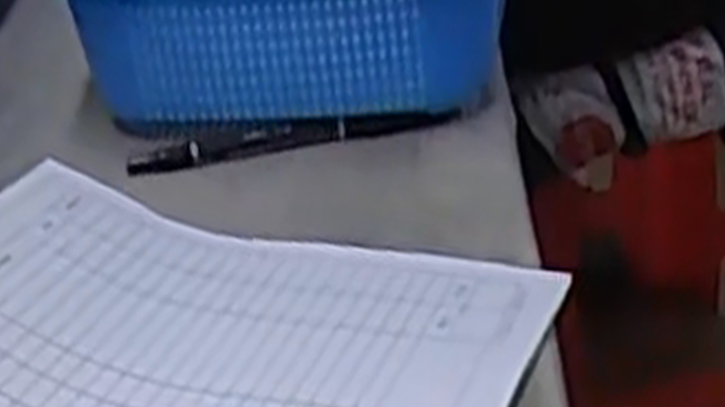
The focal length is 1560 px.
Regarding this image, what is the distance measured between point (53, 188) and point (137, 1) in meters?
0.080

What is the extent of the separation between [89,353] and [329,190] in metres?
0.139

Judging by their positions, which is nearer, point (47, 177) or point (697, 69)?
point (47, 177)

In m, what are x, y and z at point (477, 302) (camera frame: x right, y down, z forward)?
(0.038, 0.033, 0.528)

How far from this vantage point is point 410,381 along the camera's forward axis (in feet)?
1.583

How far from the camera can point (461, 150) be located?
60.4 centimetres

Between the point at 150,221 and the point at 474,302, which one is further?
the point at 150,221

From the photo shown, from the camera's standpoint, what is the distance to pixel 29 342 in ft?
1.650

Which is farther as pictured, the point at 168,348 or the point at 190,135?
the point at 190,135

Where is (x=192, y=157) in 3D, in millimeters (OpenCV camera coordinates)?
(-69, -19, 630)

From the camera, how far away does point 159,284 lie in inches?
21.55

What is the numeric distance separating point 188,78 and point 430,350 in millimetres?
178

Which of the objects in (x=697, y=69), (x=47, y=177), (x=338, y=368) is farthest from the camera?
(x=697, y=69)

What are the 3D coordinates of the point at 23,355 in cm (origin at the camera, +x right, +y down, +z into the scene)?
(-10.9, 4.9, 49.7)

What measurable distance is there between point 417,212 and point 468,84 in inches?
2.58

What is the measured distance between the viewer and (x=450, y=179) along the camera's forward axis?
0.594 m

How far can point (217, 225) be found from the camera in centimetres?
59.1

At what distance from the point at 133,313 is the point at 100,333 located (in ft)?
0.059

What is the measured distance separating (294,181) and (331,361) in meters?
0.131

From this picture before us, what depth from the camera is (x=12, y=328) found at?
19.86 inches

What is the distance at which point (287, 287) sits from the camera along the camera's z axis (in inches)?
21.40

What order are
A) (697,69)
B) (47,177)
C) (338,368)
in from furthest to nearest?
(697,69)
(47,177)
(338,368)

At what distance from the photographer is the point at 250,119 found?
0.629 meters
